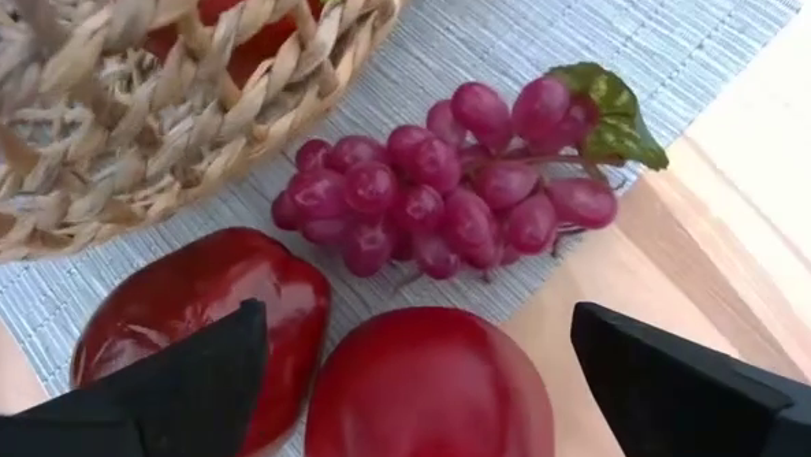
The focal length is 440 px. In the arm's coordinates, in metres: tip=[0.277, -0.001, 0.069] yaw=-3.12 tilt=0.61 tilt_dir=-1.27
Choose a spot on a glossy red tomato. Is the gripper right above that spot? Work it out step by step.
Glossy red tomato: at (428, 396)
Where the gripper would land: (435, 321)
Error right in the image ≈ -0.001 m
Error up in the image ≈ -0.019 m
Image right, in the arm's axes = (cos(yaw), sin(yaw)) = (cos(-3.12), sin(-3.12)) = (-1.000, -0.022)
Image up, in the arm's axes = (-sin(yaw), cos(yaw)) = (0.022, -1.000)
Move = error right · image right + error up · image up = -0.001 · (-1.000, -0.022) + (-0.019) · (0.022, -1.000) = (0.001, 0.019) m
Target = tip + move = (0.277, -0.001) + (0.001, 0.019) = (0.278, 0.018) m
Length of the move = √(0.001² + 0.019²) = 0.019 m
Lined up (within 0.02 m)? 0.019 < 0.02, so yes
